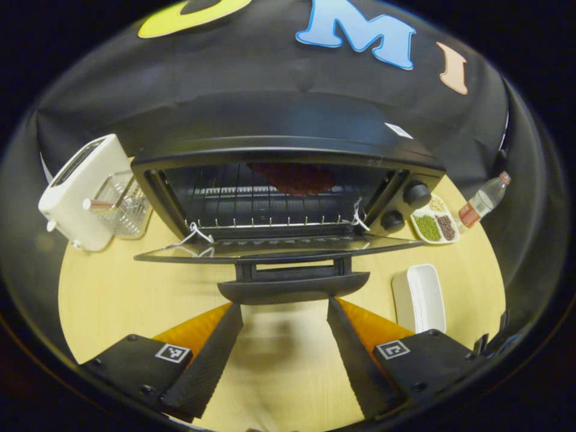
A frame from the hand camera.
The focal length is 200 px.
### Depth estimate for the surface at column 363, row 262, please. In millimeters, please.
278 mm

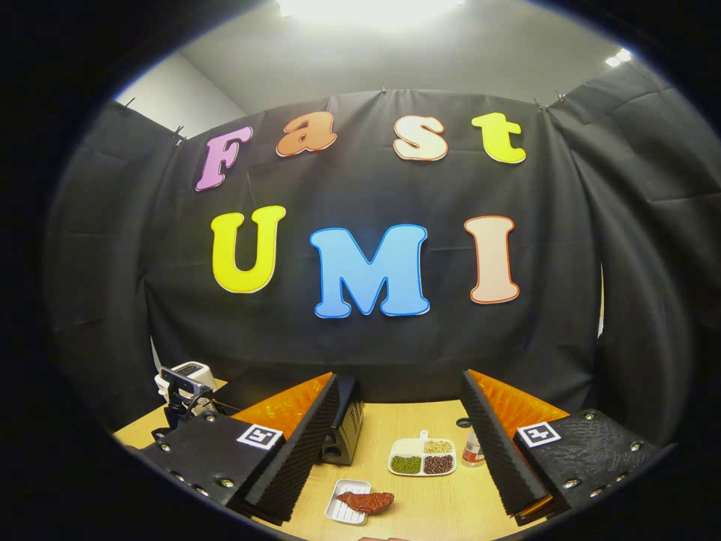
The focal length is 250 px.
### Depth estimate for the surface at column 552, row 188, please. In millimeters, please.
617 mm

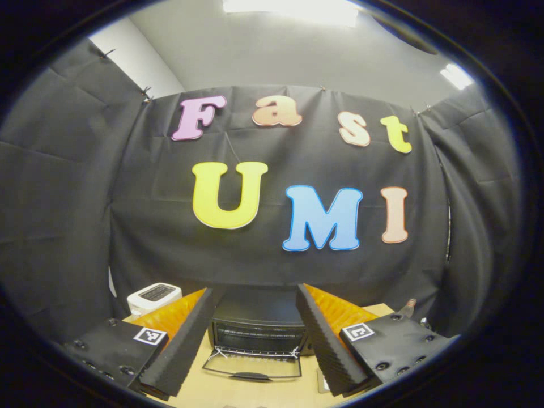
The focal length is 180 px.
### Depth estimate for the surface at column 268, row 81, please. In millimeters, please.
1977 mm

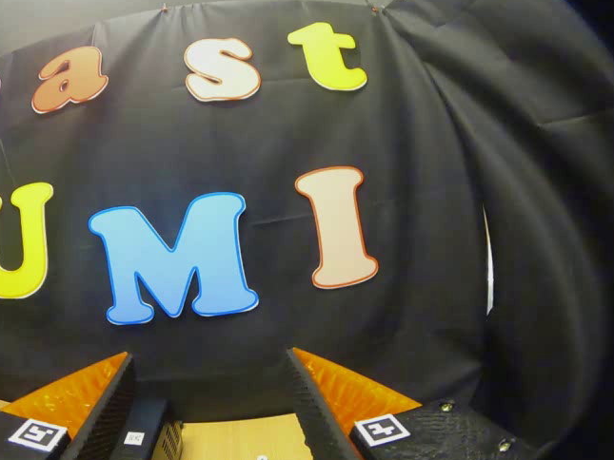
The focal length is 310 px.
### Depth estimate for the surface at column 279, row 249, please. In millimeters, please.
680 mm

